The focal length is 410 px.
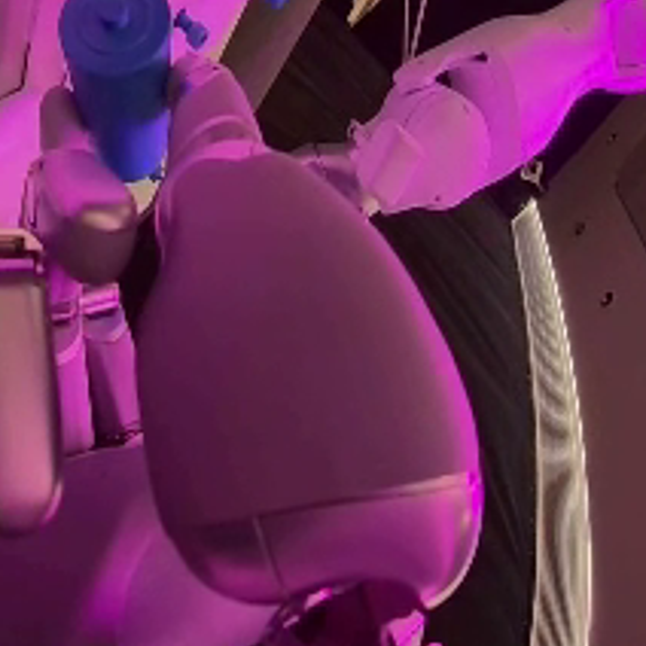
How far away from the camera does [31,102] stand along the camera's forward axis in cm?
13.2

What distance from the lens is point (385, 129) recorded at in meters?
0.34

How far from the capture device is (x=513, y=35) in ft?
1.13

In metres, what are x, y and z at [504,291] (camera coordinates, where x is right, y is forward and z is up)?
(1.191, 2.688, 0.116)

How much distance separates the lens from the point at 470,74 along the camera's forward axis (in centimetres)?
35.4

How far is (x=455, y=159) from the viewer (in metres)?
0.35

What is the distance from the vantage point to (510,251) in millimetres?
3147

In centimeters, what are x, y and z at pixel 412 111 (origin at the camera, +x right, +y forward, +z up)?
(8.3, 33.5, 13.6)

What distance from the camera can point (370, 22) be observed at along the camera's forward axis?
7.426 ft

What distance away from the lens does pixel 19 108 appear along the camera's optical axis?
127 millimetres

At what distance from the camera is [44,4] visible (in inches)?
3.55
